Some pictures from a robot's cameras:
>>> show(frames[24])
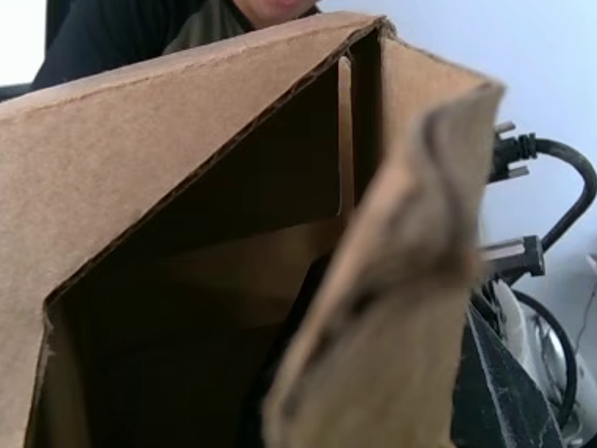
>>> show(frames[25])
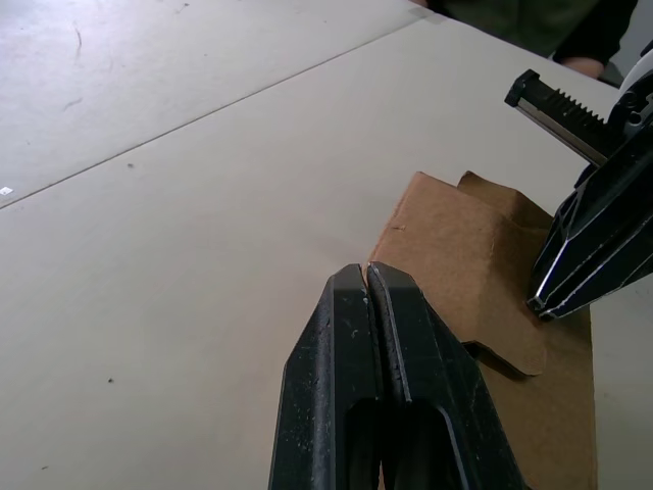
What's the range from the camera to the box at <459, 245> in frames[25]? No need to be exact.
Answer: ~12cm.
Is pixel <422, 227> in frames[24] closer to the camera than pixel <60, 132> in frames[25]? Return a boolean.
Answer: True
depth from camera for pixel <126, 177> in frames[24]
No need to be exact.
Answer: ~6cm.
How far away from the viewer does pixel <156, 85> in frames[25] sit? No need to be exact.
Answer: ~26cm.
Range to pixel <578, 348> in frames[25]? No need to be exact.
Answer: ~11cm.
